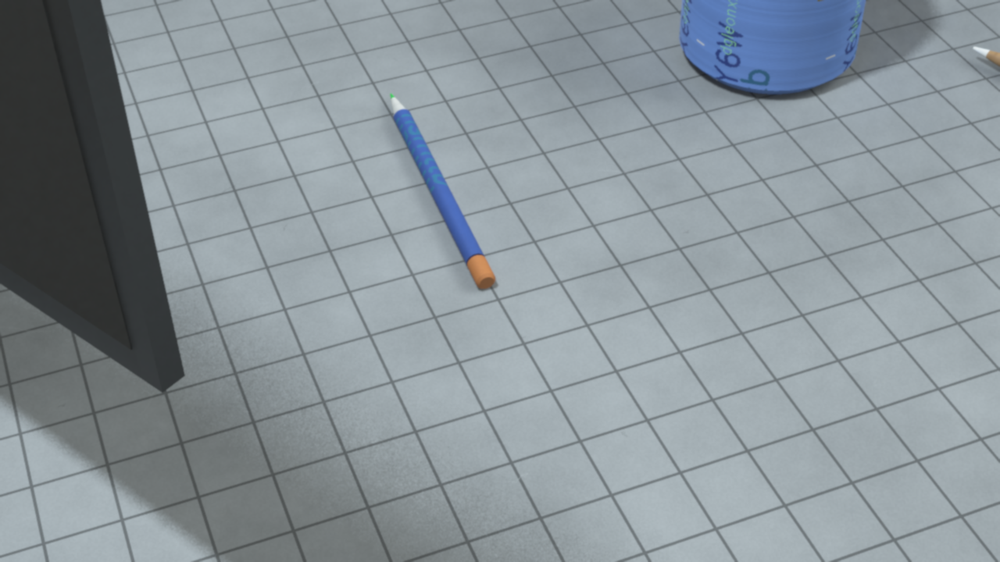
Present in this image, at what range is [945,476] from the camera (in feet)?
1.554

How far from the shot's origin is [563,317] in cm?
52.9

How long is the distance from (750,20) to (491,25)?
12.6 cm

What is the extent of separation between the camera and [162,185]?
58.6cm

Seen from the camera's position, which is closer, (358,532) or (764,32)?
(358,532)

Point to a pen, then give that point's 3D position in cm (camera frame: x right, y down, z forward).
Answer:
(443, 197), at (-2.2, -3.2, 56.8)

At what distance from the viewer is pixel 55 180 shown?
0.365 m

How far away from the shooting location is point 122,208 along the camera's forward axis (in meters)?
0.353

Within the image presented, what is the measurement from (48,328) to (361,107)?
0.544 feet

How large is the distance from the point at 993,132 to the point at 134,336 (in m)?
0.375

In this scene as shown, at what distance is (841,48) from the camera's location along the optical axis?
615 mm

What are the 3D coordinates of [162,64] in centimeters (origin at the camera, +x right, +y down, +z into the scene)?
(-14.7, -9.4, 64.8)

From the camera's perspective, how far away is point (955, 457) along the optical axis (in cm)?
48.0

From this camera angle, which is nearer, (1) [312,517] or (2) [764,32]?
(1) [312,517]

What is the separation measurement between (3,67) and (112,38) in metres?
0.324

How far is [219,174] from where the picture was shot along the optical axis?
591 millimetres

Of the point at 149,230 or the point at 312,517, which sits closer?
the point at 149,230

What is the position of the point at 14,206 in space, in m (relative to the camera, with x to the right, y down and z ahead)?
(-0.127, -0.020, 0.390)
